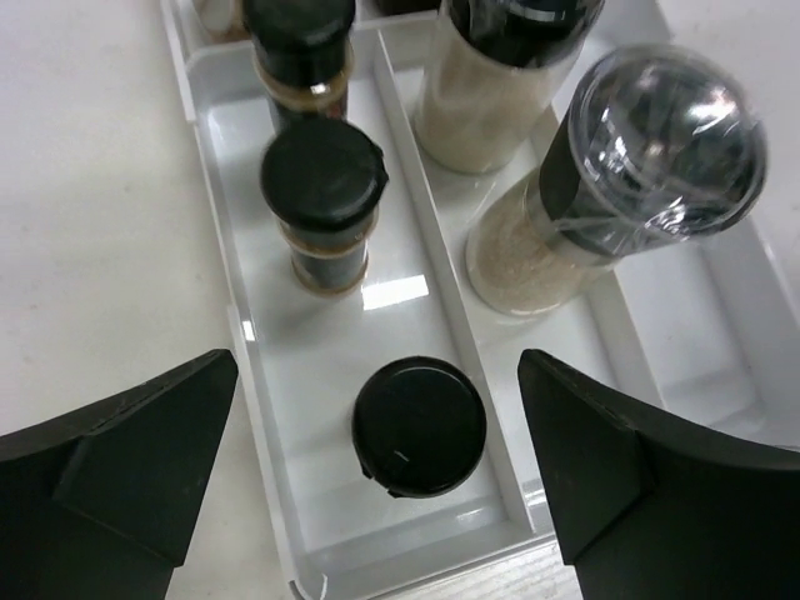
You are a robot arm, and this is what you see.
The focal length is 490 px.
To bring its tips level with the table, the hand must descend 4.2 inches.
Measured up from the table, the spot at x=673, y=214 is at 5.3 inches.
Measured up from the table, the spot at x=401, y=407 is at 4.3 inches.
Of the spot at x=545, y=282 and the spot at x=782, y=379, the spot at x=545, y=282 is higher.
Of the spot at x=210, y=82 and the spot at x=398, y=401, the spot at x=210, y=82 is lower.
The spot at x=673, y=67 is 5.4 inches above the table.
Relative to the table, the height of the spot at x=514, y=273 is 1.7 inches.
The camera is 10.1 inches above the table.
